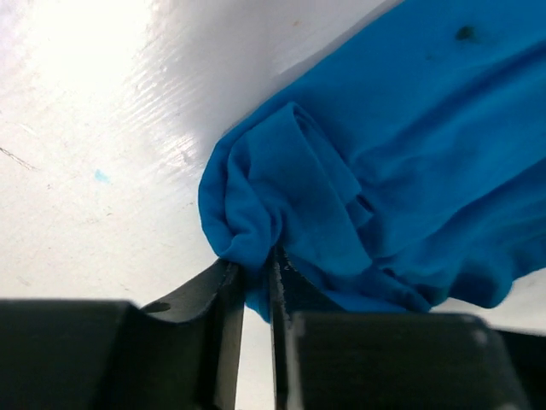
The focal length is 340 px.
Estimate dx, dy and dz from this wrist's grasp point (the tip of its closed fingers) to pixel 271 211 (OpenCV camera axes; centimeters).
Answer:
(0.6, -1.6, -1.3)

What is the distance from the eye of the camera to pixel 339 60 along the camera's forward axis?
0.124 meters

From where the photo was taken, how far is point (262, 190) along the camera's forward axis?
0.449 feet

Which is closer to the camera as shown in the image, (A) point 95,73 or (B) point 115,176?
(A) point 95,73

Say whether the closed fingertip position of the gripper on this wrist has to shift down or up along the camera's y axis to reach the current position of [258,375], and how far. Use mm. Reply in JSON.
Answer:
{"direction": "down", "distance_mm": 129}

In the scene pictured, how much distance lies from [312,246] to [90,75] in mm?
112

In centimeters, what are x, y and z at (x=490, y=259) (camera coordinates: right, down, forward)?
(12.9, 3.1, 19.5)

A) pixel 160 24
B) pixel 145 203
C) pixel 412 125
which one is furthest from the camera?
pixel 145 203

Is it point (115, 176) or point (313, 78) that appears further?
point (115, 176)

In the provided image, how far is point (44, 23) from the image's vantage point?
0.360ft

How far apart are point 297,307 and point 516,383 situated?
5.0cm

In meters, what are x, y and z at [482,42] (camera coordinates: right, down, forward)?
(0.076, -0.059, 0.119)

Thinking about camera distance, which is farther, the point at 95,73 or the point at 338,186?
the point at 338,186

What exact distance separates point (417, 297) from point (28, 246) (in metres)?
0.220

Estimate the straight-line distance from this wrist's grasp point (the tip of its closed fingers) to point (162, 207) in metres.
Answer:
0.052

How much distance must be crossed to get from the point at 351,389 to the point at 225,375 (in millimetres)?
69

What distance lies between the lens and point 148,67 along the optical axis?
4.80 inches

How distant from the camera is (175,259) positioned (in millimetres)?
187

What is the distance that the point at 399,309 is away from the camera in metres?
0.203

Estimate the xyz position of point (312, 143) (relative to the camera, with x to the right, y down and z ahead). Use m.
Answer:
(0.016, -0.025, 0.134)

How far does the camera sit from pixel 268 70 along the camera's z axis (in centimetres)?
12.7

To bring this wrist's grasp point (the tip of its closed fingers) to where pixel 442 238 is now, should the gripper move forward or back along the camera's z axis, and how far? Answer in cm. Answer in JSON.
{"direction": "forward", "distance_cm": 2.4}

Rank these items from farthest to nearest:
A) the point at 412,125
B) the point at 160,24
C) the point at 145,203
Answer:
the point at 145,203, the point at 412,125, the point at 160,24

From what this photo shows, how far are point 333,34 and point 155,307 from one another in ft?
0.358

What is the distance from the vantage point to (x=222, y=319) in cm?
7.9

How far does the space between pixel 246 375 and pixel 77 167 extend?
226 mm

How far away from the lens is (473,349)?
31 millimetres
